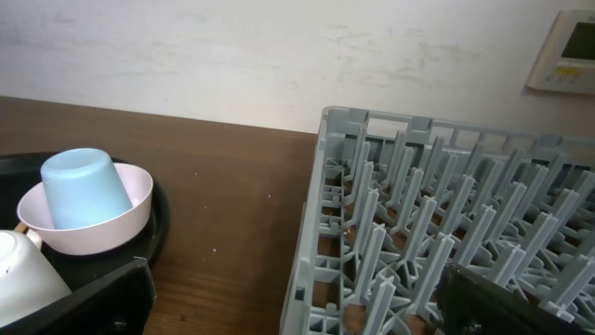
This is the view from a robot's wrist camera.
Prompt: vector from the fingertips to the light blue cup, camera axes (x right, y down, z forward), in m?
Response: -0.197, -0.011, 0.187

